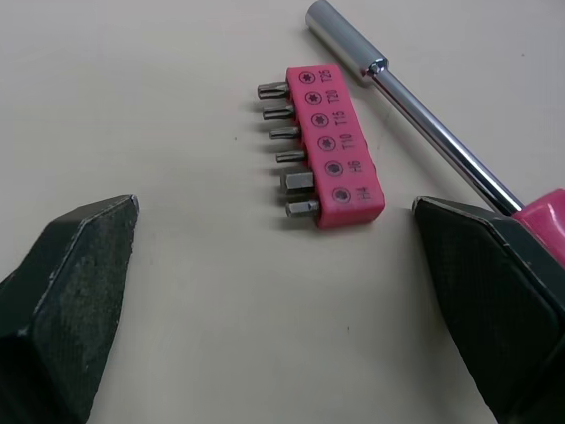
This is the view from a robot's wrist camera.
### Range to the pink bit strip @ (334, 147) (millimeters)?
106 mm.

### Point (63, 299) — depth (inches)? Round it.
2 in.

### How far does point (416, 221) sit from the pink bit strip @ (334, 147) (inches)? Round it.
1 in.

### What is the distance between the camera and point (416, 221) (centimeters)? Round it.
11 cm.

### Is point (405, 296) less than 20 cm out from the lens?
Yes.

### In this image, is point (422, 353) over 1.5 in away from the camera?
Yes.

